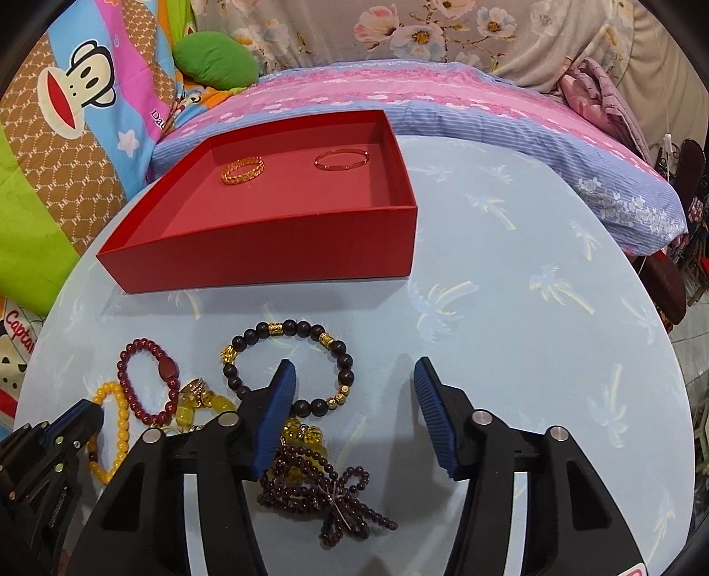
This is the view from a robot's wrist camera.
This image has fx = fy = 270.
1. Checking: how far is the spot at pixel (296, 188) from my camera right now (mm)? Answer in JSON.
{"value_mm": 250}
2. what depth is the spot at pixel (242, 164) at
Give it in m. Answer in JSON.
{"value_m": 0.306}
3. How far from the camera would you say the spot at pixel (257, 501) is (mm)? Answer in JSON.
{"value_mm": 91}
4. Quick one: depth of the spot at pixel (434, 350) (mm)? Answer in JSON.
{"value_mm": 137}
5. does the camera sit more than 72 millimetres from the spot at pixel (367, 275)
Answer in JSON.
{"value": true}
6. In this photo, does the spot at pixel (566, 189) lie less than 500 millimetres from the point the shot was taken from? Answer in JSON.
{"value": true}
